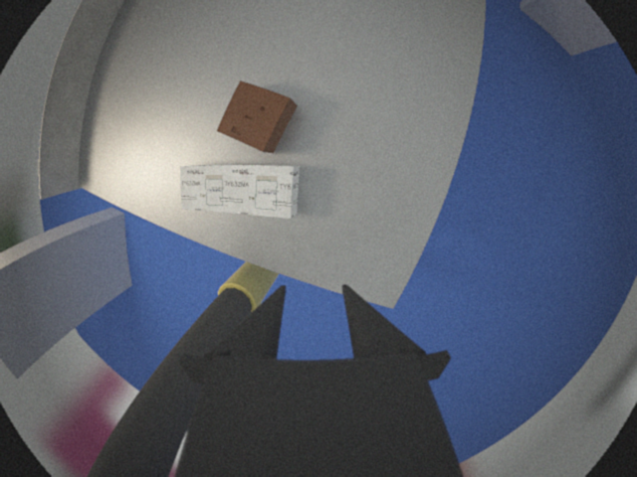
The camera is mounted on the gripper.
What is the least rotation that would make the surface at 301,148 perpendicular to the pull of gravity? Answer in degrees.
0
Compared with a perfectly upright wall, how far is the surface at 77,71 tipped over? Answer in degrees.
0
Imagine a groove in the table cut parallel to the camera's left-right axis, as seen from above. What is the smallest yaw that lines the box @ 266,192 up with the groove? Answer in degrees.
4
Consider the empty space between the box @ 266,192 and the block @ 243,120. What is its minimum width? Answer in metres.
0.019
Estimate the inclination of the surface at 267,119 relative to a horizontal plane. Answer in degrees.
0
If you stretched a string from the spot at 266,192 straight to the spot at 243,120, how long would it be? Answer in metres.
0.115
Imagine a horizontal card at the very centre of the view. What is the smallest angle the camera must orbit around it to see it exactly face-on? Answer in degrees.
20
